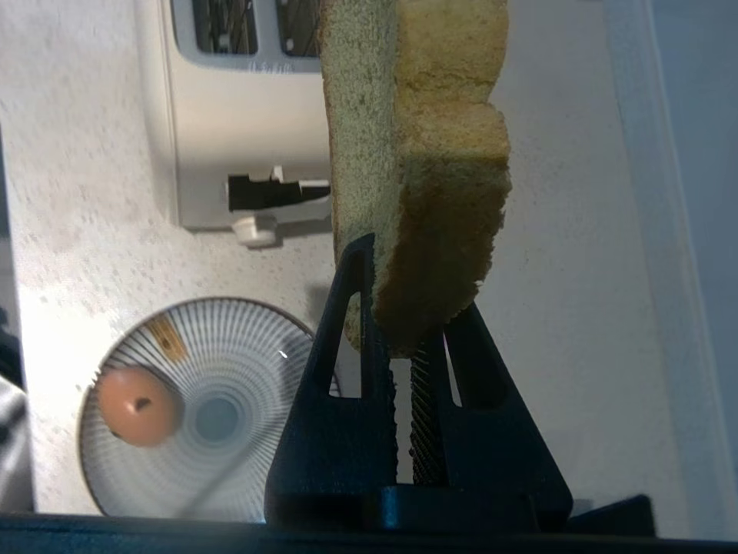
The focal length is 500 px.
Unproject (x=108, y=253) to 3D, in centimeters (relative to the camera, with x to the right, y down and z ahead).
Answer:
(-18.3, -1.6, 33.8)

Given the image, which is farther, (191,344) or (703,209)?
(703,209)

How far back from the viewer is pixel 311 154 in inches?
9.42

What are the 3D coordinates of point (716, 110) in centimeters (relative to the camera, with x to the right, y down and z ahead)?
(32.4, -15.5, 47.3)

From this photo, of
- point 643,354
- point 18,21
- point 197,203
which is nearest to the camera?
point 197,203

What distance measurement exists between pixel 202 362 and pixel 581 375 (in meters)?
0.318

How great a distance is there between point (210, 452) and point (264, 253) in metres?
0.145

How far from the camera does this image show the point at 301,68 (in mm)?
231

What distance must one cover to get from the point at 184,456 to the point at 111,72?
11.05 inches

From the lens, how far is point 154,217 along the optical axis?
351 millimetres

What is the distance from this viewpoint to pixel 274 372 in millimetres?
350

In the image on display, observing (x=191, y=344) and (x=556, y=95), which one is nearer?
(x=191, y=344)

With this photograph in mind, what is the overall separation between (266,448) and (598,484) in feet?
0.933

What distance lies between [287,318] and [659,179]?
412 millimetres

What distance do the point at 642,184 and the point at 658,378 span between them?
19.8 centimetres

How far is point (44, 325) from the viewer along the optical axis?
320 millimetres

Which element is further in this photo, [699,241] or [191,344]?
[699,241]

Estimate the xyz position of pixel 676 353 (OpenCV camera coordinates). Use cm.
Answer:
(28.8, 7.2, 47.6)

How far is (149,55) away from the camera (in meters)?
0.222

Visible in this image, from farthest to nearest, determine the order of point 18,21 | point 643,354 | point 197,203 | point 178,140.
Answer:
point 643,354, point 18,21, point 197,203, point 178,140

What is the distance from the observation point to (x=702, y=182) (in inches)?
19.28

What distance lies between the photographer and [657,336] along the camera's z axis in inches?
18.66

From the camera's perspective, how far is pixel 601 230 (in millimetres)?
493
